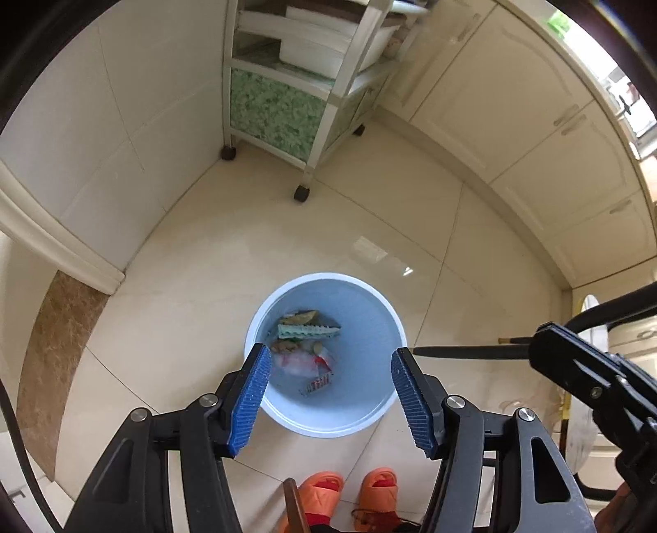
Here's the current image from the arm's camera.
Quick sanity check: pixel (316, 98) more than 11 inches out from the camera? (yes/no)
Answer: yes
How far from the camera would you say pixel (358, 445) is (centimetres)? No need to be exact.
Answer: Along the camera's viewing axis, pixel (358, 445) is 60 centimetres out.
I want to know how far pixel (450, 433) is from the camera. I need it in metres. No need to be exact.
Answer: The estimated depth of pixel (450, 433) from the camera is 0.07 metres.
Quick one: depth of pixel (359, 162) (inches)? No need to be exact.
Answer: The range from the camera to pixel (359, 162) is 33 inches.
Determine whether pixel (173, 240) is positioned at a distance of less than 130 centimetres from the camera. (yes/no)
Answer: yes
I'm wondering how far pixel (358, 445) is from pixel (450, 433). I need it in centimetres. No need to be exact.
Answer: Pixel (358, 445) lies at a distance from pixel (450, 433) of about 65 centimetres.
